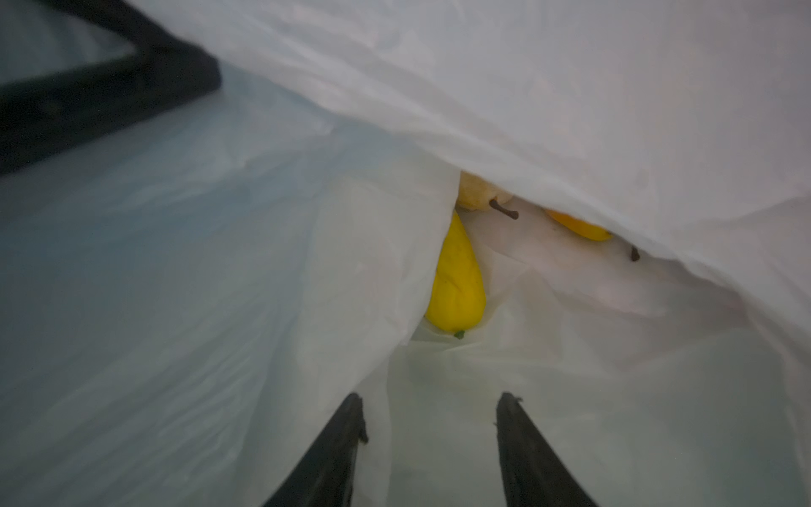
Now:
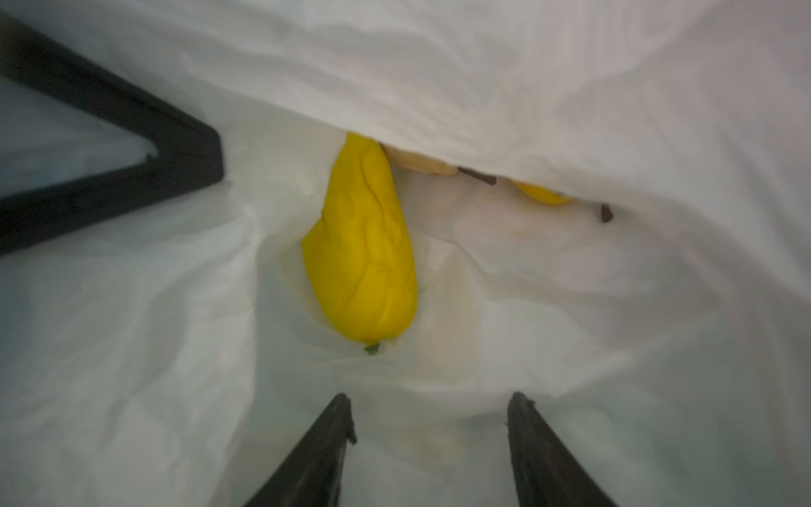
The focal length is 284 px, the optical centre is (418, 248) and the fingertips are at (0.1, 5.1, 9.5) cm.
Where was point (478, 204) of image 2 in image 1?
[540, 239]
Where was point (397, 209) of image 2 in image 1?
[465, 235]
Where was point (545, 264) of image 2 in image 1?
[592, 289]
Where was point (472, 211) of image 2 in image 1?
[535, 244]
